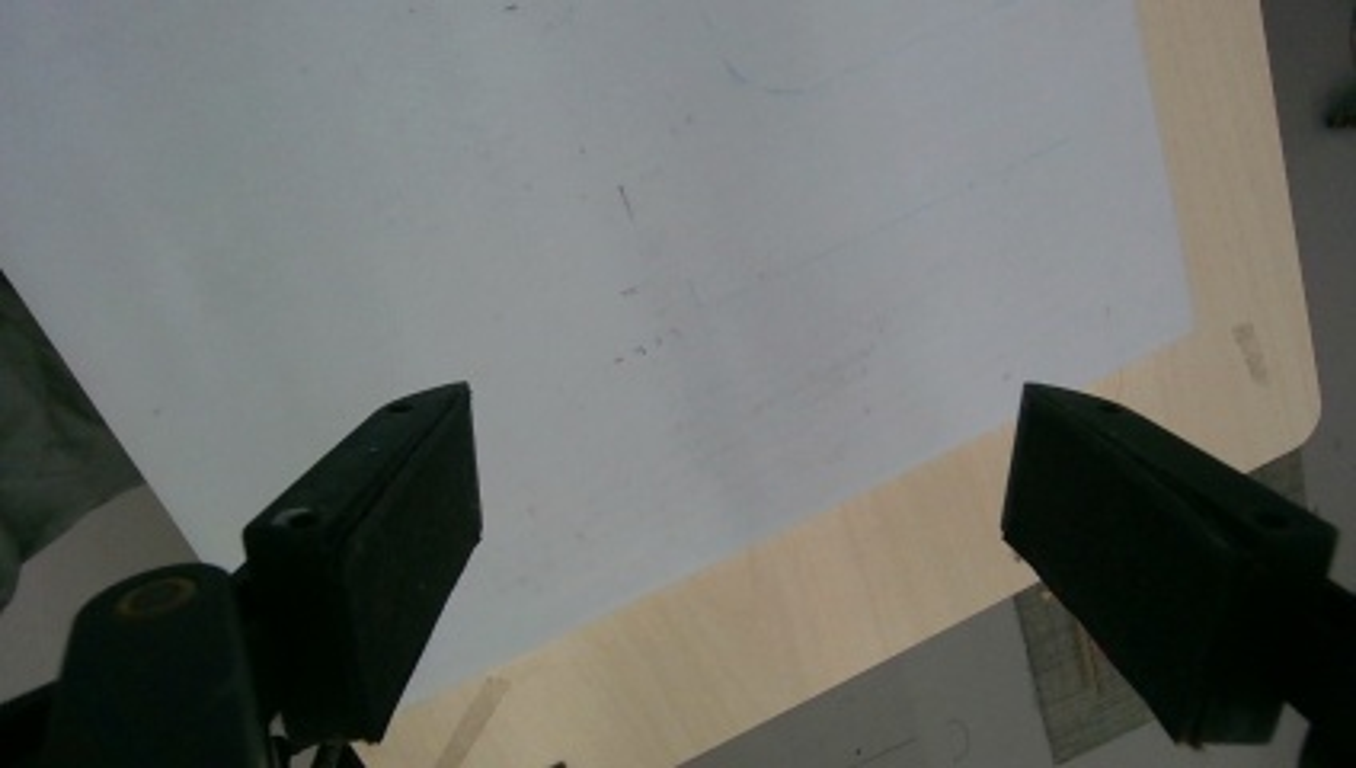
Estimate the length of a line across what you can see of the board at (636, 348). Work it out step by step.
Real span ≈ 52.2 cm
Edge pixels: (59, 348), (1159, 348)
Span in pixels = 1159 - 59 = 1100 px
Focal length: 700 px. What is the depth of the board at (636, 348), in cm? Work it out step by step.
Depth = focal length · real span / span in pixels = 700 · 52.2 / 1100 = 33.2 cm
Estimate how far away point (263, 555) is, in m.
0.07
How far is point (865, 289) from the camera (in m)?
0.34
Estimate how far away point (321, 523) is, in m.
0.07
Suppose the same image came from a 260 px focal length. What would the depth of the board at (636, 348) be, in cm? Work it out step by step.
Depth = focal length · real span / span in pixels = 260 · 52.2 / 1100 = 12.3 cm
